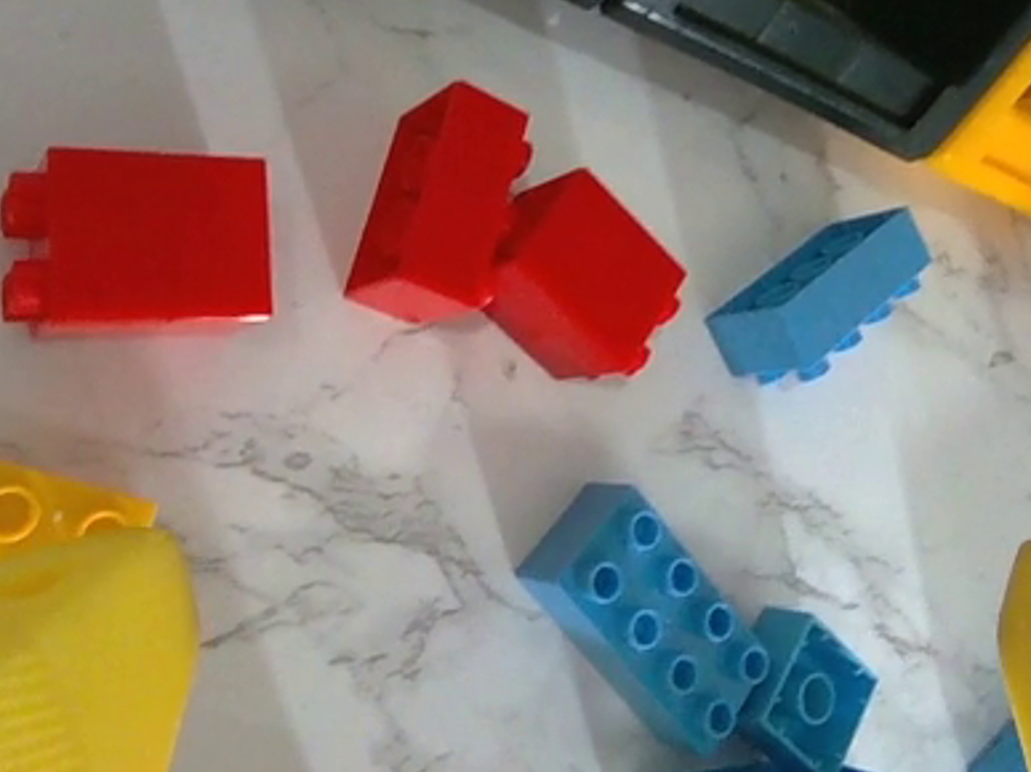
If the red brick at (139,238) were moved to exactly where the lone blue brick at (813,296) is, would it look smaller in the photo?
yes

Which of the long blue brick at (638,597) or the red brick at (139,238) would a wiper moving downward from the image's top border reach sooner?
the red brick

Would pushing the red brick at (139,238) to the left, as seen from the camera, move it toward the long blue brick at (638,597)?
no

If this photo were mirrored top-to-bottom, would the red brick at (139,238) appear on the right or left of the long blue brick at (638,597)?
left

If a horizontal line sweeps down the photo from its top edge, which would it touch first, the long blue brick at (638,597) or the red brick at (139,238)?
the red brick

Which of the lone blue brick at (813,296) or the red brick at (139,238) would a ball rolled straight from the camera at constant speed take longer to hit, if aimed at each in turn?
the lone blue brick

